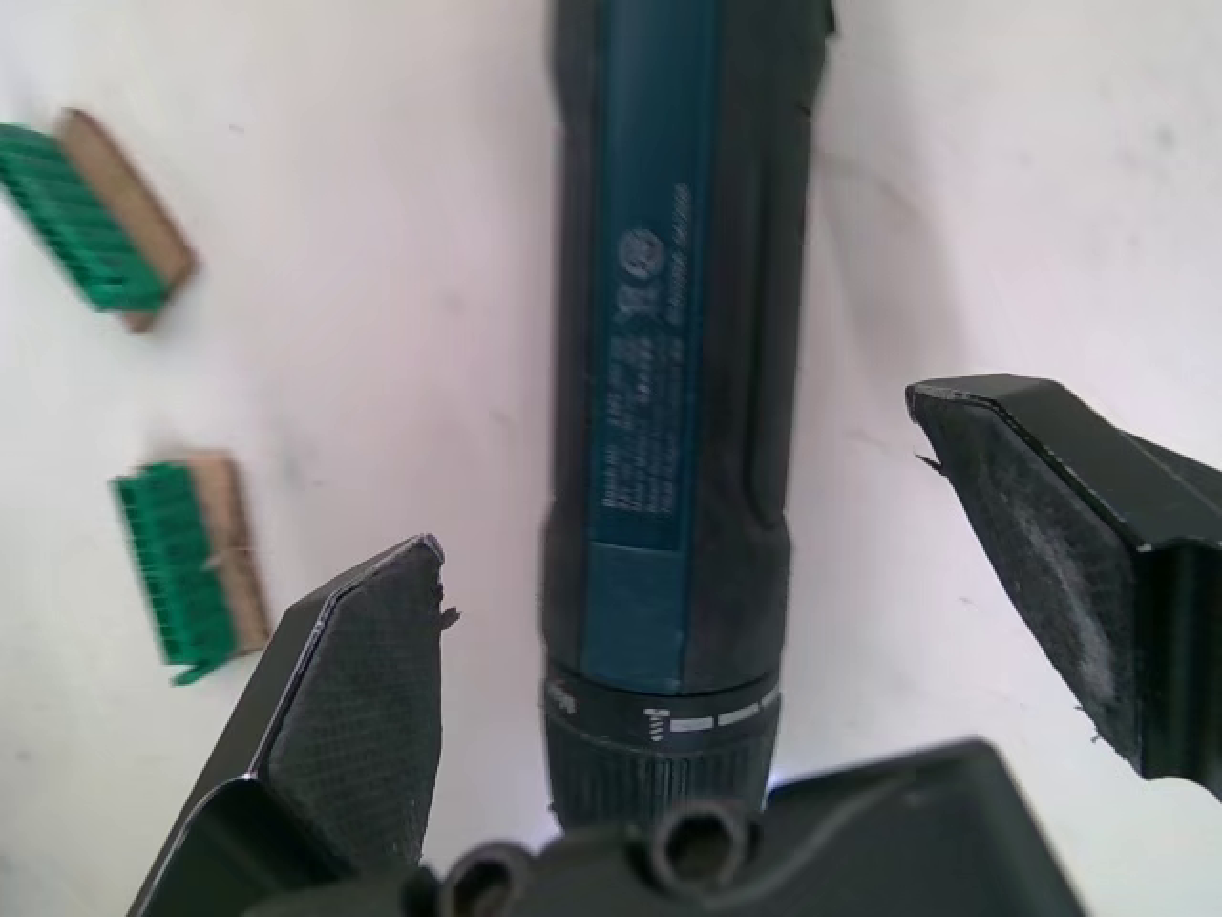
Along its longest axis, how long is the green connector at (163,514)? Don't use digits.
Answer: Two inches.
